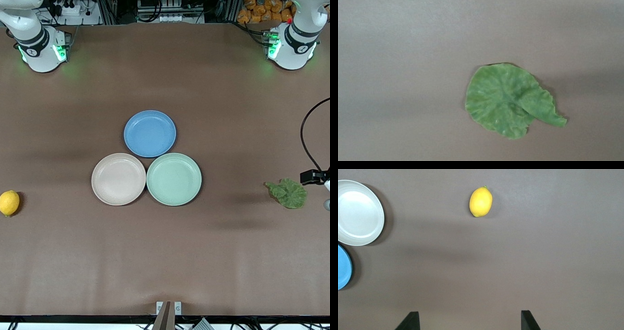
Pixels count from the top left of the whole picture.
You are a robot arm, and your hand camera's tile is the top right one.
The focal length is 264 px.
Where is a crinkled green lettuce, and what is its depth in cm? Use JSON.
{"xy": [508, 101], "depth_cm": 38.0}
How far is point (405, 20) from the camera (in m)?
0.353
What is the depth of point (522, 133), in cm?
38.8
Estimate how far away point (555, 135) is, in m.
0.401
